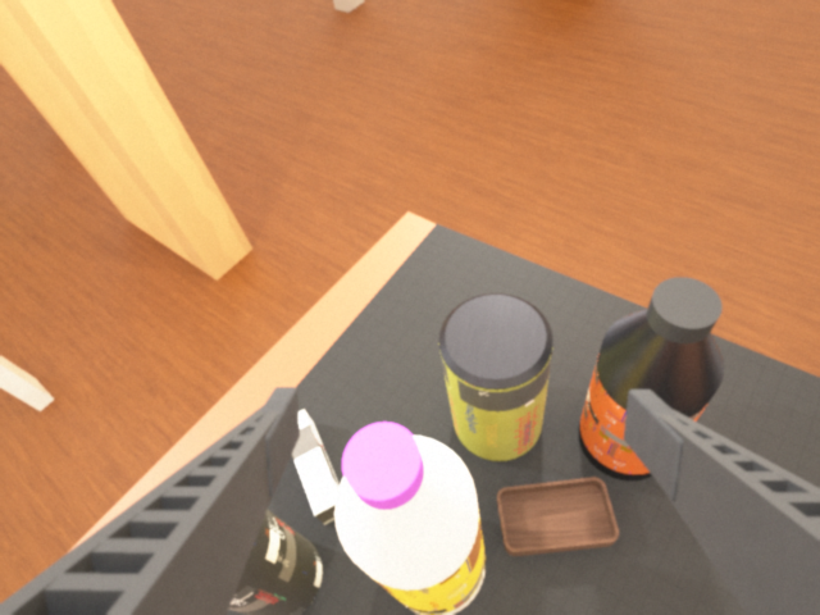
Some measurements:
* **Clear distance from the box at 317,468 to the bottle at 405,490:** 36 millimeters
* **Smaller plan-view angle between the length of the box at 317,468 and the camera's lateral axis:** 63 degrees
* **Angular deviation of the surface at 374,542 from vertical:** 28 degrees
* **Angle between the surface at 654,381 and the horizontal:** 61 degrees
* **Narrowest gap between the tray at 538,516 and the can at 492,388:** 21 millimeters
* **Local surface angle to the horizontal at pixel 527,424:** 90 degrees
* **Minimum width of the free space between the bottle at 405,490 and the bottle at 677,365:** 94 millimeters
